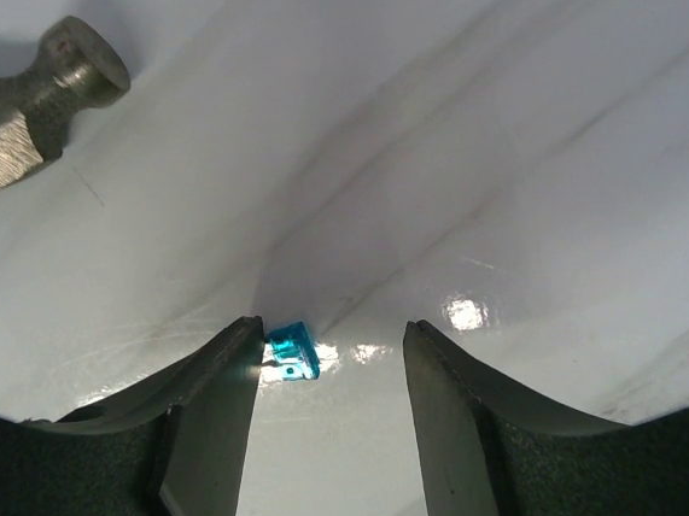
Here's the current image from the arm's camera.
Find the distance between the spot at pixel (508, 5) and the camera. 4.9 in
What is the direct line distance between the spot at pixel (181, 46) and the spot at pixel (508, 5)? 3.4 in
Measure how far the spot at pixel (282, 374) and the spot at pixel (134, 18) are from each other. 4.3 in
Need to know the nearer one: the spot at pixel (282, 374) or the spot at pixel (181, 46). the spot at pixel (181, 46)
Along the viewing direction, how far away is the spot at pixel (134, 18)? 4.8 in
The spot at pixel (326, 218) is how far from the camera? 5.5 in
